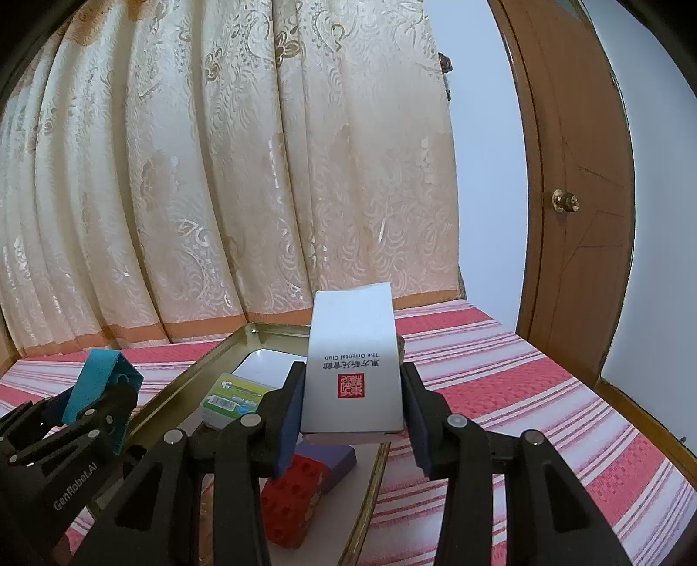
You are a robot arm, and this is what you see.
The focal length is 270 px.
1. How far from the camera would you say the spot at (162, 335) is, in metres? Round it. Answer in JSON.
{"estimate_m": 0.37}
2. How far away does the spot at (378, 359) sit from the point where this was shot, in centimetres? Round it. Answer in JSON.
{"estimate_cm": 11}
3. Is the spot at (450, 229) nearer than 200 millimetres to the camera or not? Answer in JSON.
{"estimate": false}
